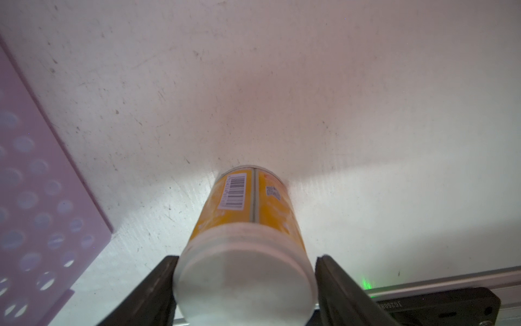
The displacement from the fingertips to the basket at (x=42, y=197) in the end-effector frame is 13.9 cm to the left, 1.5 cm up and 3.4 cm forward.
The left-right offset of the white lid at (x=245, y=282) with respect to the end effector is 0.3 cm to the left.
